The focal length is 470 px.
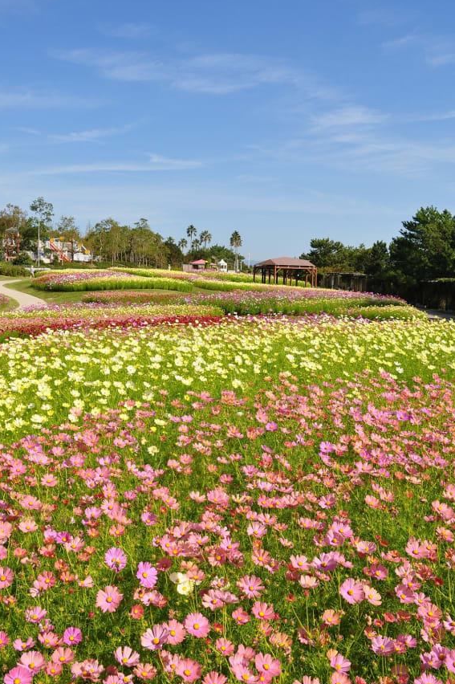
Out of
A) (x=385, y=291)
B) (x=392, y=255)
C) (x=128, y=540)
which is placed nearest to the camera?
(x=128, y=540)

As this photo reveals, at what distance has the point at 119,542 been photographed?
286 centimetres

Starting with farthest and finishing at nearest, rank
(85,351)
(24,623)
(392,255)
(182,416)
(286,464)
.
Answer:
(392,255) → (85,351) → (182,416) → (286,464) → (24,623)

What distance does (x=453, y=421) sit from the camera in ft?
16.8

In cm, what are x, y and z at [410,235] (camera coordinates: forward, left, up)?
(6143, -2362, 1371)

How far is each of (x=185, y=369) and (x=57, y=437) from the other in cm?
253

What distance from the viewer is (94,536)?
280cm

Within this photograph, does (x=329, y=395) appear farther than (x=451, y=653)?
Yes

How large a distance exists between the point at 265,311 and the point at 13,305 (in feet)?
43.9

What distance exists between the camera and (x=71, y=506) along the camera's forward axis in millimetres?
3387

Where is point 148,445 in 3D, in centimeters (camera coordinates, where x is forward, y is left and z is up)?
(438, 74, -98)

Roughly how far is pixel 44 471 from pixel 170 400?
6.14 feet

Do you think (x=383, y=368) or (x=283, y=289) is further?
(x=283, y=289)

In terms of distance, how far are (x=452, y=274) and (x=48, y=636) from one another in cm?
5391

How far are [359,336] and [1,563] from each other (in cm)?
801

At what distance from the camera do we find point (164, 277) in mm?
39584

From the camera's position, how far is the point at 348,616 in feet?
8.13

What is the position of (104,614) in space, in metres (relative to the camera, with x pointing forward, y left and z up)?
(2.42, 0.64, -1.43)

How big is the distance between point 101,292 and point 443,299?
2402 cm

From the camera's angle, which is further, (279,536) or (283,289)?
(283,289)

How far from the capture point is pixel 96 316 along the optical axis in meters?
14.5

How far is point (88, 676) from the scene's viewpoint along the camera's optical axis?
1.86 m

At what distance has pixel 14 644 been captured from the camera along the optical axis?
6.56 ft
